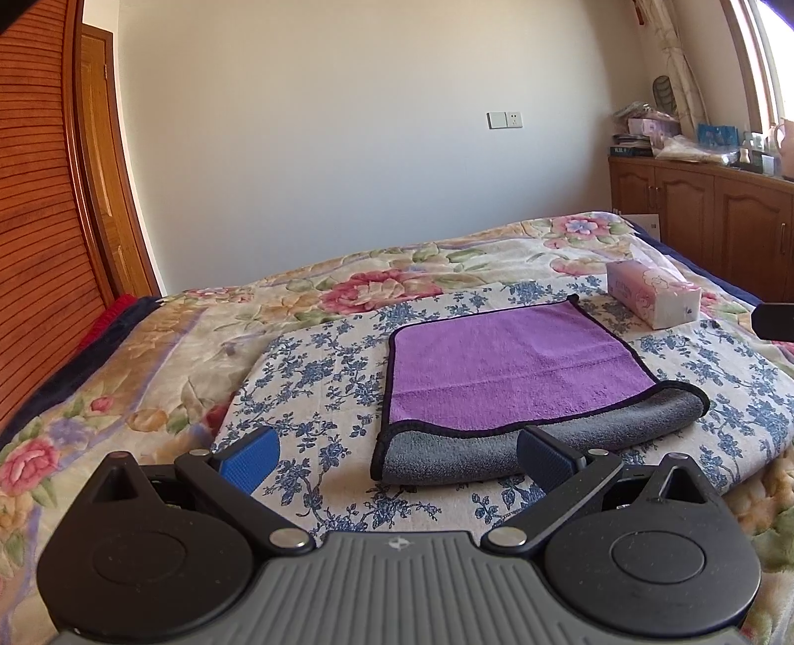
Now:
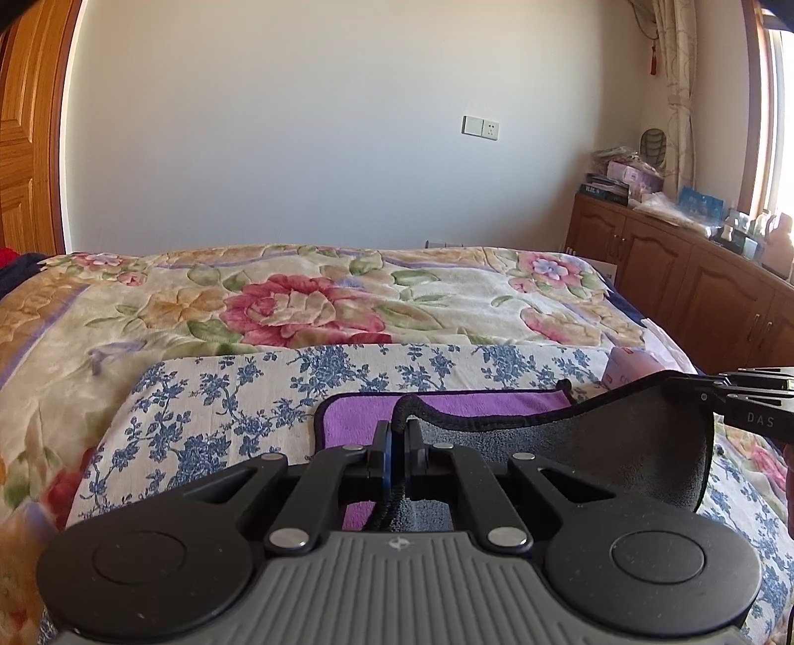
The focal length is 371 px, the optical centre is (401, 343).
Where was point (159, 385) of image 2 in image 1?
[282, 345]
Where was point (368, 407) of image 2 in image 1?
[424, 329]
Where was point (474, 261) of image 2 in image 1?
[514, 233]
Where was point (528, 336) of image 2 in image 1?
[554, 276]
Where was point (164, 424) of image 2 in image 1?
[289, 362]
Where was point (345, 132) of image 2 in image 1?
[389, 153]
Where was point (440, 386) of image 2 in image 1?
[476, 312]
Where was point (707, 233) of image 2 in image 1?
[725, 161]
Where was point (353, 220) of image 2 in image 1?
[416, 226]
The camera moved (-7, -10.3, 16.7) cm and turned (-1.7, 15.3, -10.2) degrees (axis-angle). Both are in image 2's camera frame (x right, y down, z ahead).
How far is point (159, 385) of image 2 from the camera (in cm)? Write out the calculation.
Match in image 1: (282, 345)
Lens distortion: too large to triangulate
Depth by eye ≈ 33.1 cm
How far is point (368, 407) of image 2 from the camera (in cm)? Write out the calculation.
Match in image 1: (424, 329)
Lens distortion: small
Without the rotation = (424, 329) rotated by (1.7, -15.3, 10.2) degrees = (327, 313)
Parallax in y = 313 − 407 = -94 px
Pixels from centre = 313 − 343 = -30 px
Depth = (focal length × move down − pixels from centre × move ahead) ÷ parallax = (371 × (-10.3) − (-30) × 16.7) ÷ (-94) = (-3821.3 − (-501)) ÷ (-94) = -3320.3 ÷ (-94) = 35.3 cm
